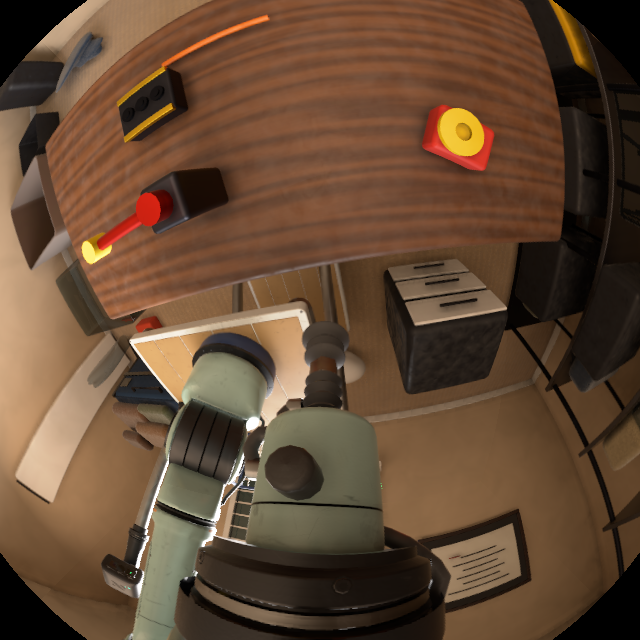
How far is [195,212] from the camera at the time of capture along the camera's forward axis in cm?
32.7

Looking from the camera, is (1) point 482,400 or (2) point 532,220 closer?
(2) point 532,220

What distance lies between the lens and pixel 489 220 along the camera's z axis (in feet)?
1.438

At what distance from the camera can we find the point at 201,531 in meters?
0.193

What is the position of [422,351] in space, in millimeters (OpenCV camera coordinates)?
(425, 131, 922)

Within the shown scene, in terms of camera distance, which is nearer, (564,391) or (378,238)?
(378,238)

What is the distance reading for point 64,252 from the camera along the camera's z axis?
1.218 m

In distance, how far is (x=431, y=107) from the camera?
310mm

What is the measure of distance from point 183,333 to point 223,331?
0.329 feet

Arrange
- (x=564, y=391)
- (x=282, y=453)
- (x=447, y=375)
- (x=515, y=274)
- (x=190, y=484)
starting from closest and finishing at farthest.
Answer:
(x=282, y=453) < (x=190, y=484) < (x=447, y=375) < (x=515, y=274) < (x=564, y=391)

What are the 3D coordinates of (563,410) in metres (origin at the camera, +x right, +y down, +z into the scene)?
(2.388, 0.888, 1.330)

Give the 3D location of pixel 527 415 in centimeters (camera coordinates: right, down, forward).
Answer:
(212.5, 97.8, 164.4)

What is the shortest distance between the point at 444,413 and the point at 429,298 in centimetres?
165.3

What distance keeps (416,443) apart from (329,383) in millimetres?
2291

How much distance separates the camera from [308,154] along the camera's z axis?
398 millimetres

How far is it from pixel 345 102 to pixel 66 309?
253.9cm

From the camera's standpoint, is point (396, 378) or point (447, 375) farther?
point (396, 378)

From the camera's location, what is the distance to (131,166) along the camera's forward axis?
1.249 feet

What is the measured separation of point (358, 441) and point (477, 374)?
1.251 metres

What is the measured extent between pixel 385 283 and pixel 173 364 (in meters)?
1.123

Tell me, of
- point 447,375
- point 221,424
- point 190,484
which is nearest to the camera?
point 190,484

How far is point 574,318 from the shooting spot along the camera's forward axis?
122.9 cm

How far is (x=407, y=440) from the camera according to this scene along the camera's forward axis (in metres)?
1.934
